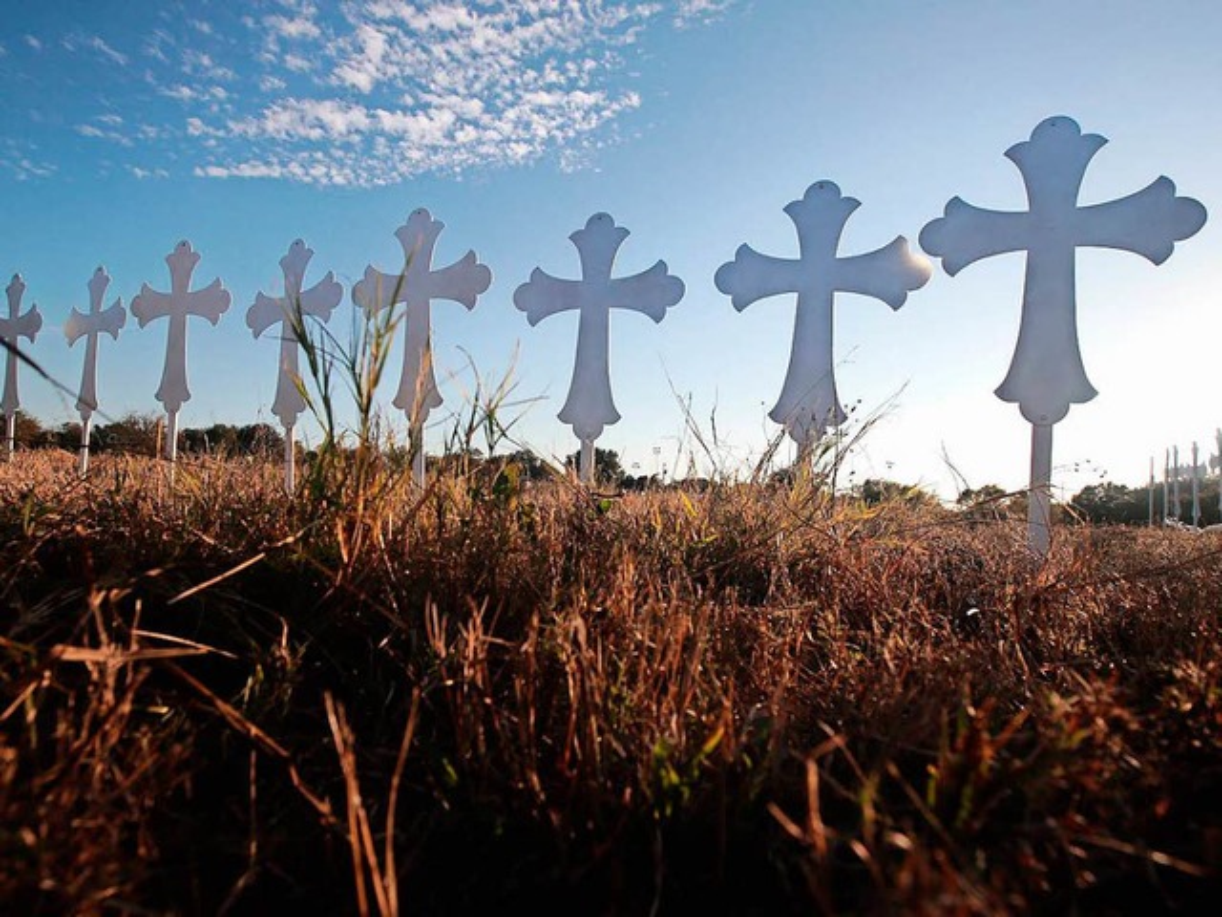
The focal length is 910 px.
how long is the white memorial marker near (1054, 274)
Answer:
1.26m
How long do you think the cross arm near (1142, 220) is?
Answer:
0.36m
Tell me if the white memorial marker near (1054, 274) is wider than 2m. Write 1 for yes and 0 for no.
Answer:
0
